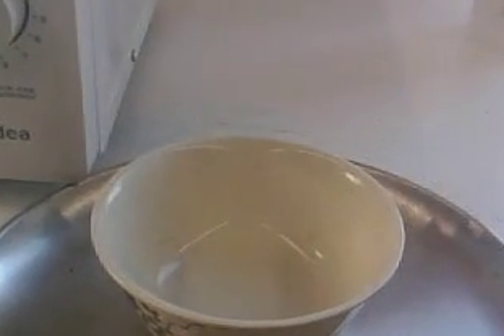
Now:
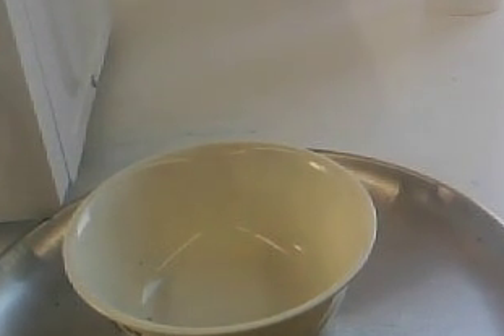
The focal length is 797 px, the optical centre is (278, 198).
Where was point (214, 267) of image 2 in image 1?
[232, 259]
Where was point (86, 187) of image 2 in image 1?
[116, 159]
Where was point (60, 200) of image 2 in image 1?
[88, 168]
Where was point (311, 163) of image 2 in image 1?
[348, 174]
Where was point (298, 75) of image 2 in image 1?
[334, 83]
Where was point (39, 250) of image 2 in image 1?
[66, 213]
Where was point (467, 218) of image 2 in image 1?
[487, 251]
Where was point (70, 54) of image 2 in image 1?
[118, 25]
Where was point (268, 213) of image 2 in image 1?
[293, 215]
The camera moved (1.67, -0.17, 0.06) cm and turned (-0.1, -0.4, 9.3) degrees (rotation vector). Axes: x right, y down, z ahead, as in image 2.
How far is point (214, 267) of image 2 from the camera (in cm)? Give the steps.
In image 1: (232, 259)
Lens distortion: small
Without the rotation = (232, 259) rotated by (0.1, 0.4, -9.3) degrees = (248, 264)
Disparity in x = 248 − 214 = 34 px
Pixels from centre = 248 − 278 = -30 px
Depth = (focal length × move right − pixels from centre × move ahead) / disparity = (797 × 1.67 − (-30) × 0.06) / 34 = (1330.99 − (-1.8)) / 34 = 1332.79 / 34 = 39.2 cm
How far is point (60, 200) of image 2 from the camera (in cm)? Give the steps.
In image 1: (88, 168)
Lens distortion: small
Without the rotation = (88, 168) rotated by (0.1, 0.4, -9.3) degrees = (91, 197)
Disparity in x = 91 − 60 = 31 px
Pixels from centre = 91 − 278 = -187 px
Depth = (focal length × move right − pixels from centre × move ahead) / disparity = (797 × 1.67 − (-187) × 0.06) / 31 = (1330.99 − (-11.22)) / 31 = 1342.21 / 31 = 43.3 cm
